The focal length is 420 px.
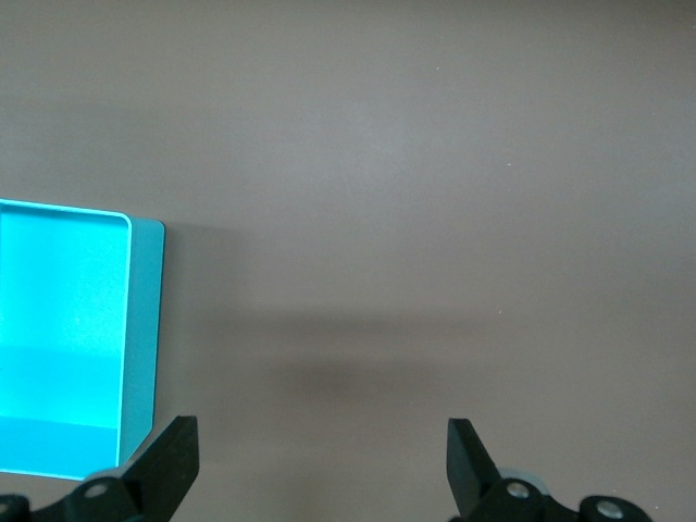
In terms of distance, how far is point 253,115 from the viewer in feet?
1.731

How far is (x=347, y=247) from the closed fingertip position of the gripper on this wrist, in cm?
38.8

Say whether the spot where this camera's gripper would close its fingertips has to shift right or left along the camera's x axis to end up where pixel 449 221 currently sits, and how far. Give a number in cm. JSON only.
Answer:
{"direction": "right", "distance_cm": 13.5}

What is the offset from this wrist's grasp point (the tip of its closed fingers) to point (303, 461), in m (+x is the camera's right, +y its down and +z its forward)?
(-0.055, 0.206, 0.410)

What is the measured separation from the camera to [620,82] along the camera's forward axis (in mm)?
514

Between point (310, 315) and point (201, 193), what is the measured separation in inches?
8.31

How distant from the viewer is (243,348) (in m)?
0.560

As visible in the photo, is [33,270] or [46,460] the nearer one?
[46,460]

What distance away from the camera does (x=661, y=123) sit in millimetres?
519

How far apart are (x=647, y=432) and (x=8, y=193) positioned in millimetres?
904

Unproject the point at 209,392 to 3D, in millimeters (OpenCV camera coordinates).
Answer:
(-192, 171, 567)

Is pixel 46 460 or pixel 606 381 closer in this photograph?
pixel 46 460

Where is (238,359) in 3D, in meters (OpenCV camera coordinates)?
(-0.150, 0.125, 0.561)

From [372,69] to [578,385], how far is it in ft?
1.605

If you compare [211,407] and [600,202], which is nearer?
[600,202]

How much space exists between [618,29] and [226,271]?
1.870 feet

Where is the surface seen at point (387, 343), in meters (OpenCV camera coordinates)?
(0.048, 0.102, 0.555)

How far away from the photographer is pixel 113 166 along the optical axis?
0.538m

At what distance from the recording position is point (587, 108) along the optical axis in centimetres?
51.8

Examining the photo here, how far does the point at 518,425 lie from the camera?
1.848 ft

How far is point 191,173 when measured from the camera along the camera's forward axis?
537 millimetres

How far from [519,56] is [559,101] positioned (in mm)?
75

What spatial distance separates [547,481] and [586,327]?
0.712 feet

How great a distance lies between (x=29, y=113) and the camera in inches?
21.00

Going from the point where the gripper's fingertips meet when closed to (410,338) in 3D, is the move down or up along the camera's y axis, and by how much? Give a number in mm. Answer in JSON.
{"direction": "down", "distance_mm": 34}
